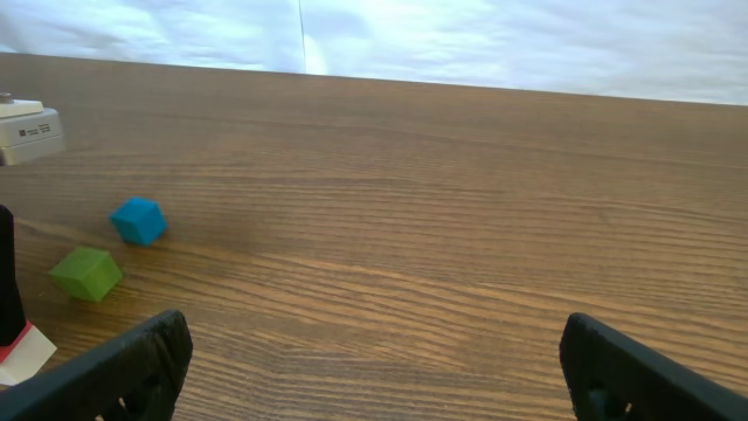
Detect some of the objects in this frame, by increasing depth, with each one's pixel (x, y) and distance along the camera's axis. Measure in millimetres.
green cube: [88, 274], 260 mm
blue cube: [140, 221], 305 mm

